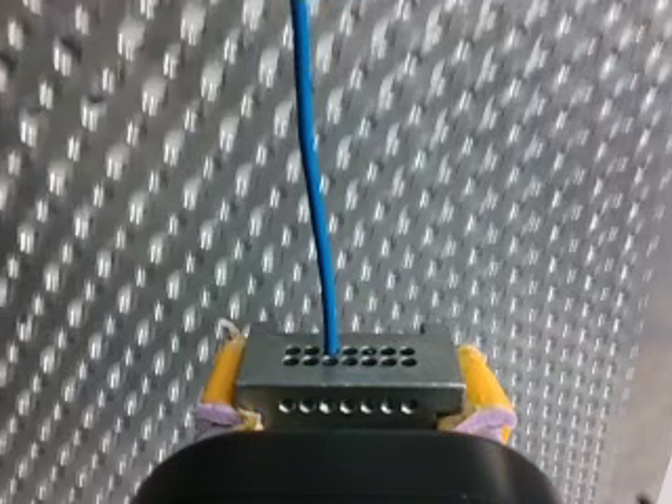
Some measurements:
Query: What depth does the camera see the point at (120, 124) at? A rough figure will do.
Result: 215 millimetres
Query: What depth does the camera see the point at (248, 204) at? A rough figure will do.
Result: 244 millimetres
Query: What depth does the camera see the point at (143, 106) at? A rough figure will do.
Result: 213 millimetres
